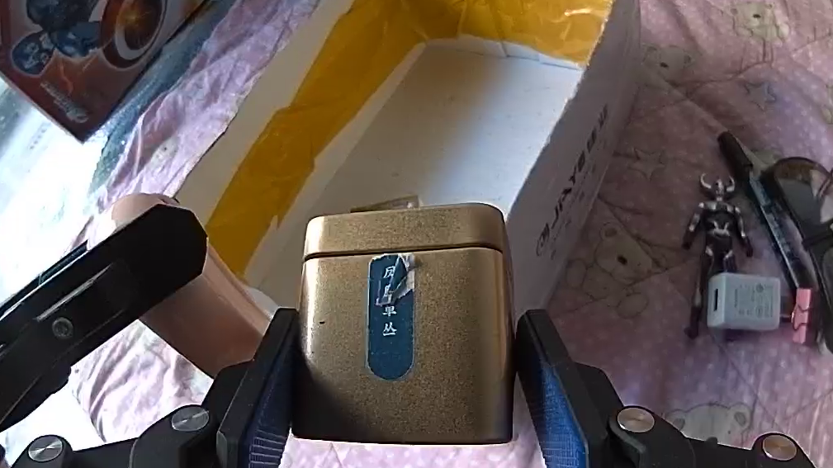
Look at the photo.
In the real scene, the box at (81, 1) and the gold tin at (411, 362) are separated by 80cm, point to point.
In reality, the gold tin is 4cm wide.
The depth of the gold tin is 10cm.
